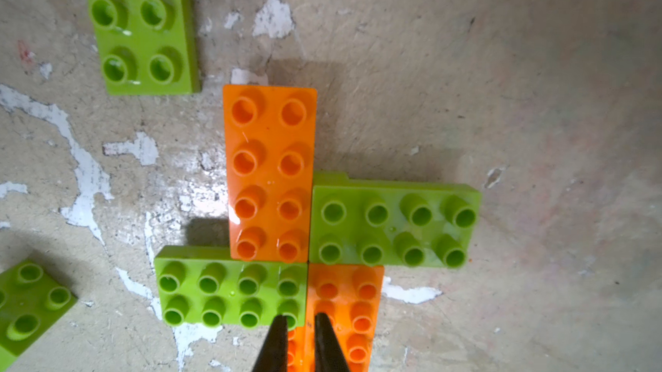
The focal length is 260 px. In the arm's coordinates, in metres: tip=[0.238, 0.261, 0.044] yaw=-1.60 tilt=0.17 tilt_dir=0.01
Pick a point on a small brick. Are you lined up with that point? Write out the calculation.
Small brick: at (3, 311)
Going straight down, the gripper lands at: (300, 296)
Offset right in the image: about -0.128 m
Offset up in the image: about -0.007 m
Image right, in the arm's axes = (cos(yaw), sin(yaw)) = (cos(-1.60), sin(-1.60)) = (-0.029, -1.000)
Image up, in the arm's axes = (-sin(yaw), cos(yaw)) = (1.000, -0.029)
Move = offset right * image right + offset up * image up = -0.128 * (-0.029, -1.000) + (-0.007) * (1.000, -0.029) = (-0.003, 0.128) m
Target = tip + move = (0.238, 0.261) + (-0.003, 0.128) = (0.235, 0.389) m
Distance to move = sqrt((-0.003)^2 + 0.128^2) = 0.128 m
Lined up (within 0.02 m)? 0.128 >= 0.02, so no
